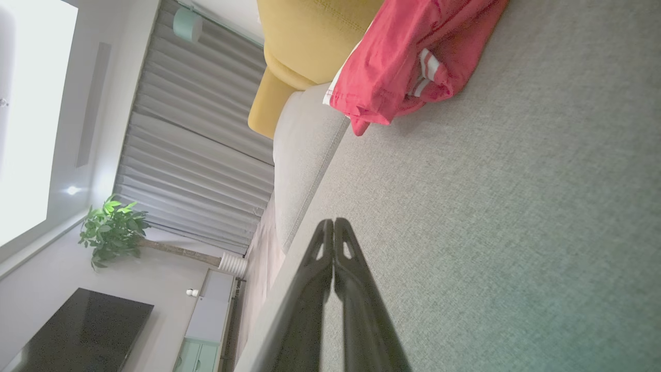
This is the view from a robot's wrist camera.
The spot at (174, 73) has a depth from the camera of three hundred twenty-five centimetres.
Between the spot at (536, 302) and the spot at (319, 41), the one that comes first in depth is the spot at (536, 302).
The distance of the spot at (319, 41) from the spot at (517, 325) is about seventy centimetres.
The camera depth at the spot at (60, 222) is three hundred eleven centimetres.
